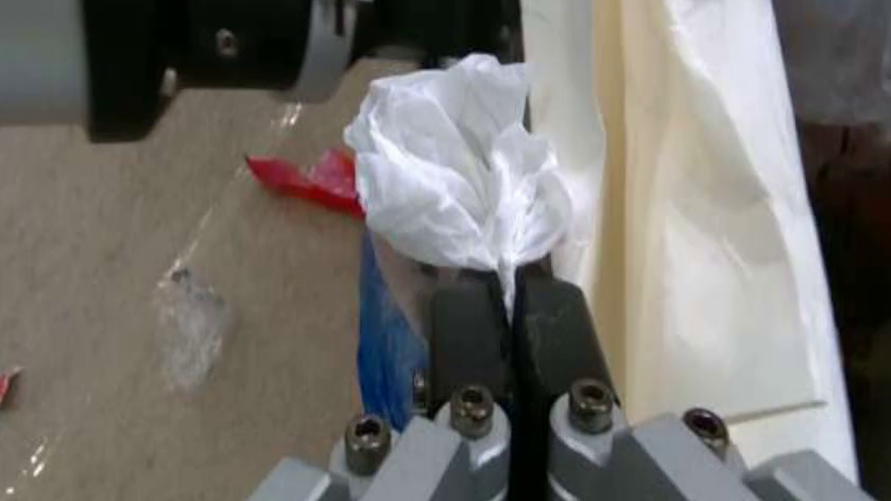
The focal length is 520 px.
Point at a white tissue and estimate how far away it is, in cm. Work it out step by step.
Location: (461, 188)
Edges: (368, 222), (555, 159)
Size in the image = sqrt((555 - 368)^2 + (222 - 159)^2) = 197 px
Actual size: about 5.1 cm
Distance = focal length * actual size / size in the image = 520 * 5.1 / 197 = 13.5 cm
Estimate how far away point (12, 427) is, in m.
0.635
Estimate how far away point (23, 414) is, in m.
0.639
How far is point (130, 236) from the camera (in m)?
0.721
